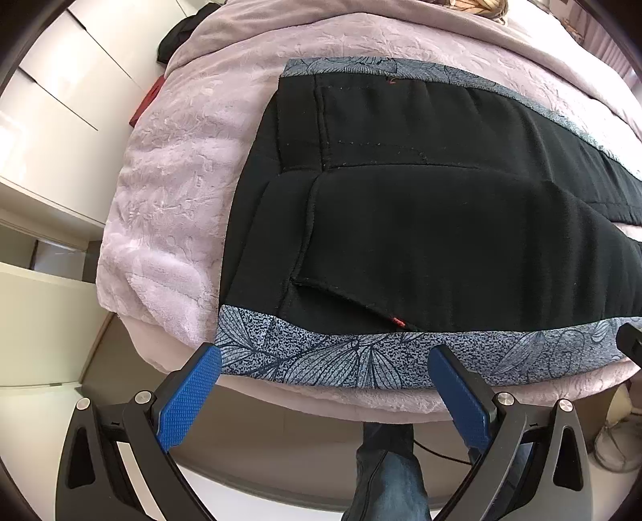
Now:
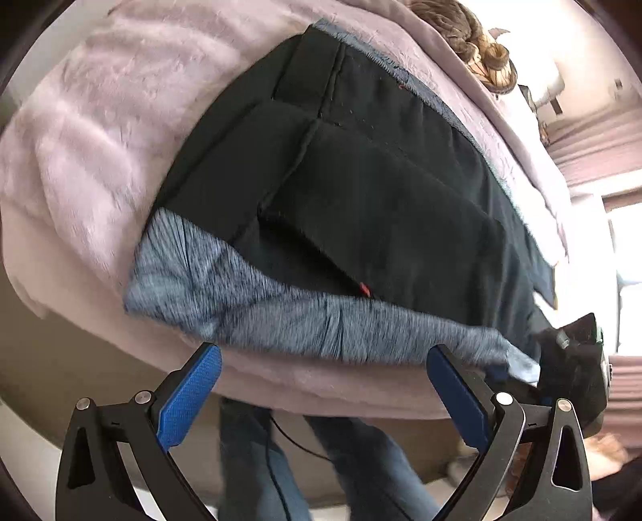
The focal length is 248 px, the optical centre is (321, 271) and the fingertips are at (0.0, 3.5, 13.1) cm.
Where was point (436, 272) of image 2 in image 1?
[474, 278]
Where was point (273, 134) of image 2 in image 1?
[282, 213]
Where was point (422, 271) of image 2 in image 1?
[458, 281]
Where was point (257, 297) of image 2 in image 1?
[302, 348]
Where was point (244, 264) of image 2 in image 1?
[289, 326]
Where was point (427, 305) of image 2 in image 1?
[471, 316]
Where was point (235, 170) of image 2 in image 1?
[263, 258]
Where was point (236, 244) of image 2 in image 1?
[280, 313]
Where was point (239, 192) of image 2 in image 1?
[271, 273]
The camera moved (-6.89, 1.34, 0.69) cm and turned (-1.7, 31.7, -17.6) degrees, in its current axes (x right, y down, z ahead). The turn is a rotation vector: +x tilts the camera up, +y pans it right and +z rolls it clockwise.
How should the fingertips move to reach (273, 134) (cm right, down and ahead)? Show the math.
Match in image 1: (282, 213)
Lens distortion: significant, but it mostly cancels in the depth
With the camera's turn undone = (282, 213) rotated by (1.7, -31.7, 17.6) degrees = (140, 152)
Parallax in x = 140 - 273 = -133 px
Pixels from centre = 140 - 321 = -181 px
Depth = (focal length * move right - pixels from centre * move ahead) / parallax = (248 * (-6.89) - (-181) * 0.69) / (-133) = (-1708.72 - (-124.89)) / (-133) = -1583.83 / (-133) = 11.9 cm
Right of the camera ≈ -2.7 cm
Down from the camera ≈ -7.5 cm
From the fingertips = (right, down, depth) - fingertips = (-2.7, -7.5, 11.9) - (0.0, 3.5, 13.1) = (-2.7, -11.0, -1.2) cm
Is that point where the fingertips would close? no
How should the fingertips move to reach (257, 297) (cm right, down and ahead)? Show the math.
Match in image 1: (302, 348)
Lens distortion: small
With the camera's turn undone = (302, 348) rotated by (1.7, -31.7, 17.6) degrees = (113, 322)
Parallax in x = 113 - 257 = -144 px
Pixels from centre = 113 - 321 = -208 px
Depth = (focal length * move right - pixels from centre * move ahead) / parallax = (248 * (-6.89) - (-208) * 0.69) / (-144) = (-1708.72 - (-143.52)) / (-144) = -1565.2 / (-144) = 10.9 cm
Right of the camera = (x - centre x) * depth / focal length = (257 - 321) * 10.9 / 248 = -2.8 cm
Down from the camera = (y - centre y) * depth / focal length = (297 - 271) * 10.9 / 248 = 1.1 cm
From the fingertips = (right, down, depth) - fingertips = (-2.8, 1.1, 10.9) - (0.0, 3.5, 13.1) = (-2.8, -2.4, -2.2) cm
Is that point where the fingertips would close? no
